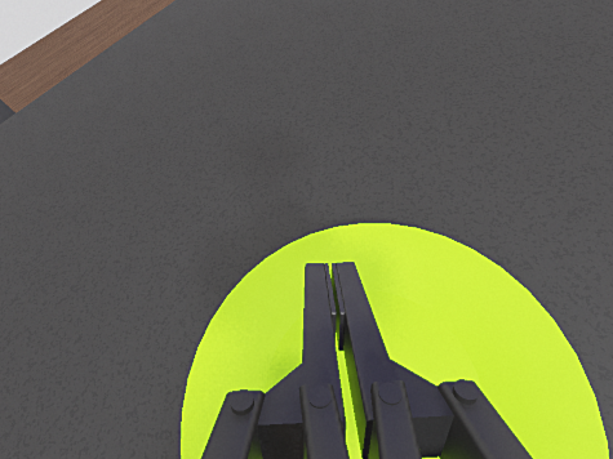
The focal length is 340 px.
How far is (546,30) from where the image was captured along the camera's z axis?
0.363m

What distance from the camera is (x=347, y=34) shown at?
452 mm

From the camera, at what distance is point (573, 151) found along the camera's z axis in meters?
0.271

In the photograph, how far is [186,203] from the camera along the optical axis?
0.340 meters

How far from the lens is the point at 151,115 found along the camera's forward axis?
44.9 cm

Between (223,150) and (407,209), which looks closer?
(407,209)

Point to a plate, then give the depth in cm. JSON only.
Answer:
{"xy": [422, 329], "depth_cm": 21.8}

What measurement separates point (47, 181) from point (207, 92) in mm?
228

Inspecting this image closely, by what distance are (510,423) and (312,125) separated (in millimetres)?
300

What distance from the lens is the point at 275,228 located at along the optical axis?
0.972ft

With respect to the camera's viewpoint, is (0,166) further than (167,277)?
Yes

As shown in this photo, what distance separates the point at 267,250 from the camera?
285 mm

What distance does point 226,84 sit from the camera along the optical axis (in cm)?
45.0

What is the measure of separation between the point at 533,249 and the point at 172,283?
28.0 cm

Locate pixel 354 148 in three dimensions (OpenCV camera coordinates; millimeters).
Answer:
(47, -79, 329)

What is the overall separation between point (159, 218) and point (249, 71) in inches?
9.68

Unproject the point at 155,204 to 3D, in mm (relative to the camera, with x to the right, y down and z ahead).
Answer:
(-156, -26, 349)

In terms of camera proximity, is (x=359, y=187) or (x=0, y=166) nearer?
(x=359, y=187)
